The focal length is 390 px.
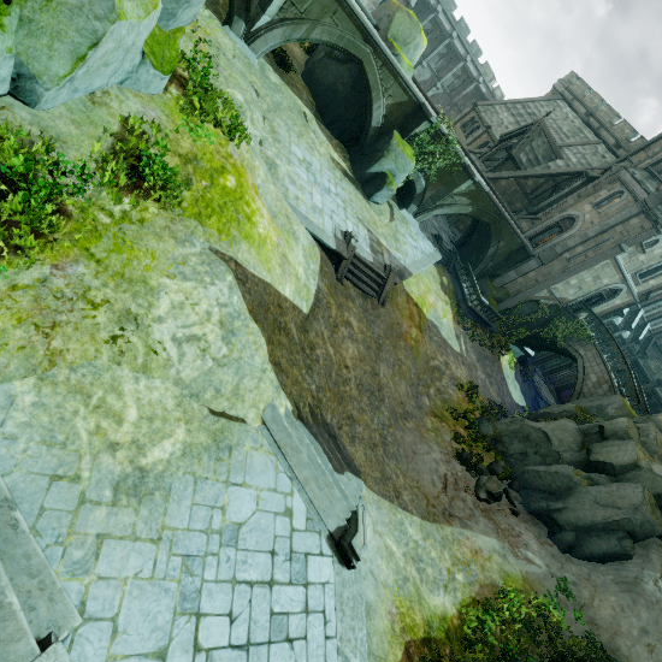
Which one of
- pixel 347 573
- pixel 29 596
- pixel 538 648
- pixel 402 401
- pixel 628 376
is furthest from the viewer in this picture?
pixel 628 376

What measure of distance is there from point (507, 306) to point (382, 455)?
2235cm

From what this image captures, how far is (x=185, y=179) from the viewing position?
380 inches

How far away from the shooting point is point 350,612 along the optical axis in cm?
874

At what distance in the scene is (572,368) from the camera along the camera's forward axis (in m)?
42.5

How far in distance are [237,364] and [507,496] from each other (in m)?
13.8

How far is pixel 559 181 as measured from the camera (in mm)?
34425

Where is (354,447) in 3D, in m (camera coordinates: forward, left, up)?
(13.12, -0.79, -3.94)

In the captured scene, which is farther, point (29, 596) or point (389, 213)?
point (389, 213)

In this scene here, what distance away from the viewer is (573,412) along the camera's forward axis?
24.8 metres

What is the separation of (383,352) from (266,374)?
859 cm

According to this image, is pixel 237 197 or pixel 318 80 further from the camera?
pixel 318 80

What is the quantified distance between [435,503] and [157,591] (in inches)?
430

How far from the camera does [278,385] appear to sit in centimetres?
1029

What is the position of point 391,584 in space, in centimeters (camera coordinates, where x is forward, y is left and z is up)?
(1106, -172, -721)

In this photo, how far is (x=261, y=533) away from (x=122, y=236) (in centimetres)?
673

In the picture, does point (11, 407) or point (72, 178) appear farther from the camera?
point (72, 178)

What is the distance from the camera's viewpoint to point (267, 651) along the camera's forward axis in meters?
7.01

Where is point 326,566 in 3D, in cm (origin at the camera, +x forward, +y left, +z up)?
(882, 10, -535)

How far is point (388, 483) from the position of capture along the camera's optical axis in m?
13.6

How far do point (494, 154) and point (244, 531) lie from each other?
37846 mm

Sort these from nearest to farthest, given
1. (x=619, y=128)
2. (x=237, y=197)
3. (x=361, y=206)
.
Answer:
(x=237, y=197) → (x=361, y=206) → (x=619, y=128)

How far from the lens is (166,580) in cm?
632
